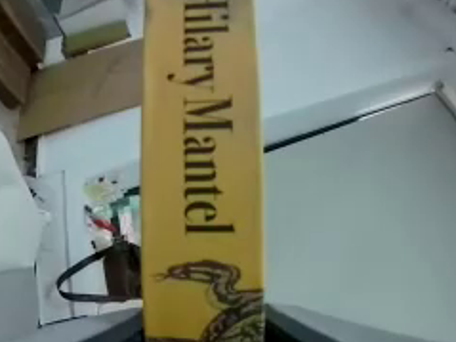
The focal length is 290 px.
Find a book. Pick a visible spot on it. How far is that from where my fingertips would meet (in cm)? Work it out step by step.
Where the fingertips would meet: pixel (235, 299), depth ≈ 11.0 cm
Book: pixel (203, 255), depth ≈ 8.5 cm
Forward = object depth − fingertip depth = 8.5 − 11.0 = -2.5 cm
Right of the fingertips ≈ -1.2 cm
Down from the fingertips ≈ -2.6 cm
Total distance = √(forward² + right² + down²) = √((-2.5)² + (-1.2)² + (-2.6)²) = 3.8 cm
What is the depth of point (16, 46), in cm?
149.7
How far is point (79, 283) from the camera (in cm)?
114.2
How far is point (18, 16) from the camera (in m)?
1.43
